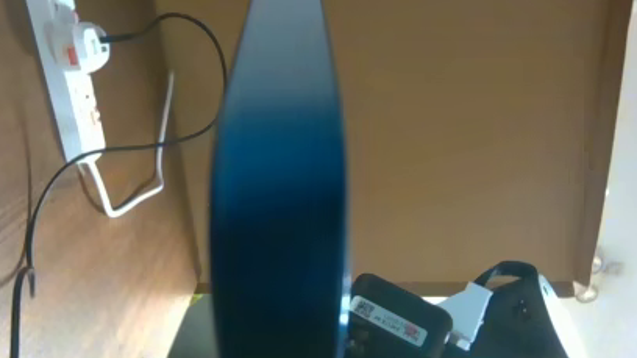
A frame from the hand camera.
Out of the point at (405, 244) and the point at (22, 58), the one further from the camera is the point at (405, 244).
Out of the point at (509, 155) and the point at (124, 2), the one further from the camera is the point at (509, 155).
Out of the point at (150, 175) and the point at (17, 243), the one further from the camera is the point at (150, 175).
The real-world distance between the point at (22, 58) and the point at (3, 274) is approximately 21 cm.
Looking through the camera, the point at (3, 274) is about 44 cm away.
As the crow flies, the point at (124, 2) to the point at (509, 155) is 70 cm.
